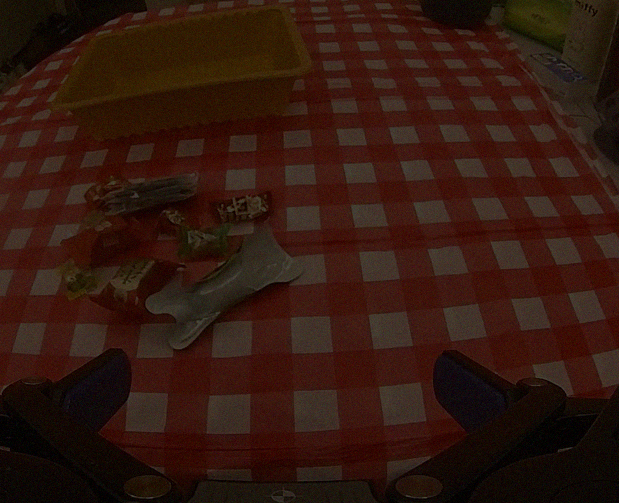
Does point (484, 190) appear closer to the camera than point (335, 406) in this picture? no
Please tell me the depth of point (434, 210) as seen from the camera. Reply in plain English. That's 15.5 inches.
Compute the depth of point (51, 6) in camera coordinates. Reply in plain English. Depth: 102.5 inches.
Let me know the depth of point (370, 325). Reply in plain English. Estimated at 12.7 inches.
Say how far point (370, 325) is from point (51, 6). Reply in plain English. The distance is about 136.6 inches.
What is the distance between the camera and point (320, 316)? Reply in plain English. Looks like 12.9 inches.
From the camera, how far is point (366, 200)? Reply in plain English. Close to 15.9 inches.
